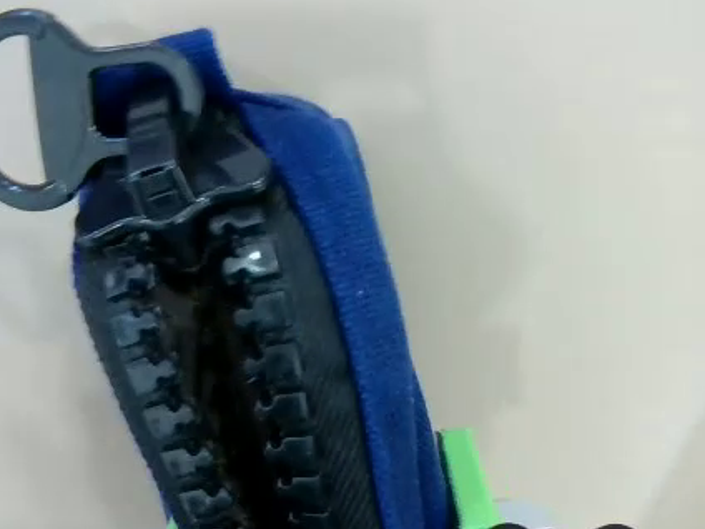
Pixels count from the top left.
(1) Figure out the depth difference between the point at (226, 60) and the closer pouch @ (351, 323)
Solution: Approx. 7.4 cm
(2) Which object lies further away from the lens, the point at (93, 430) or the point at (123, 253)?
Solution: The point at (93, 430)
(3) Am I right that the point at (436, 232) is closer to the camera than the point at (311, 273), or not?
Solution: Nope
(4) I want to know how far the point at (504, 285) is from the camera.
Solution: Approx. 19.3 cm
